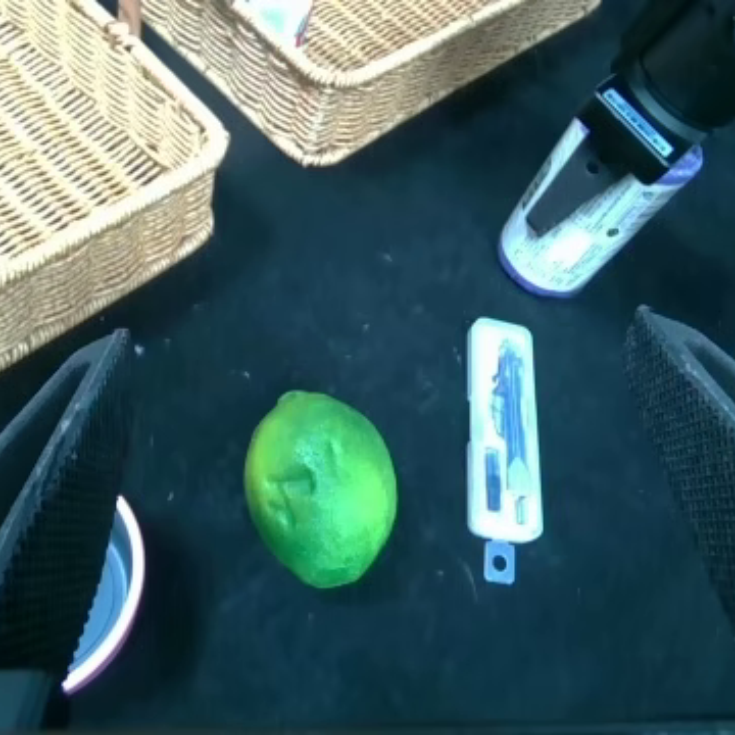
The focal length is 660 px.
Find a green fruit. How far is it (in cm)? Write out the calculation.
Position in the image: (321, 472)
Endpoints: (320, 395), (320, 586)
Size in the image = 586 − 395 = 191 px
Actual size ≈ 8.0 cm
Distance = focal length × actual size / size in the image = 660 × 8.0 / 191 = 27.6 cm
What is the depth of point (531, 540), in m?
0.338
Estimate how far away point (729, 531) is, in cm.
9.0
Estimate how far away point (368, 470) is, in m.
0.272
